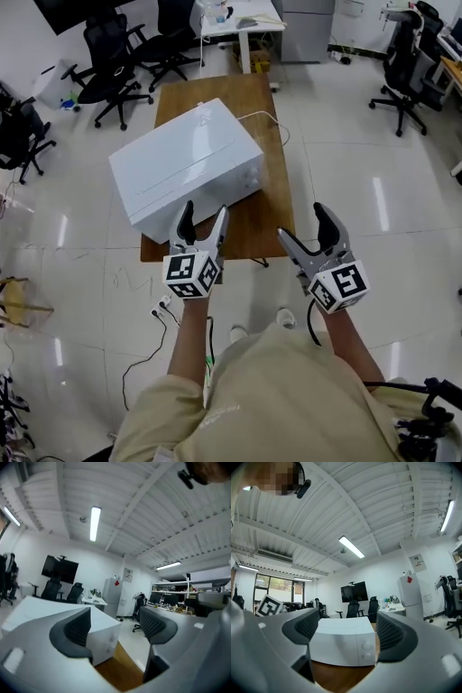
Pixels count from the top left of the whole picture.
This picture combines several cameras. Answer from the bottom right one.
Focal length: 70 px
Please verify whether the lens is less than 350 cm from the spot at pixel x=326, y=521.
Yes.
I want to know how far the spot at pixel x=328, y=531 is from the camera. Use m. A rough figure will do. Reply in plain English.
The spot at pixel x=328, y=531 sits 1.74 m from the camera.
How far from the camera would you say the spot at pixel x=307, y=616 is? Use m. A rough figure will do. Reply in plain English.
The spot at pixel x=307, y=616 appears at a camera distance of 0.06 m.
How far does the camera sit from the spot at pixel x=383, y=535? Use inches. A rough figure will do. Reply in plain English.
Along the camera's viewing axis, the spot at pixel x=383, y=535 is 78 in out.
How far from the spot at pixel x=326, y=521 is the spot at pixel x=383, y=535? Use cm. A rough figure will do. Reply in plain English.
The segment joining the spot at pixel x=383, y=535 and the spot at pixel x=326, y=521 has a length of 193 cm.
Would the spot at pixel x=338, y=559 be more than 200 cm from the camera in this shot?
Yes.
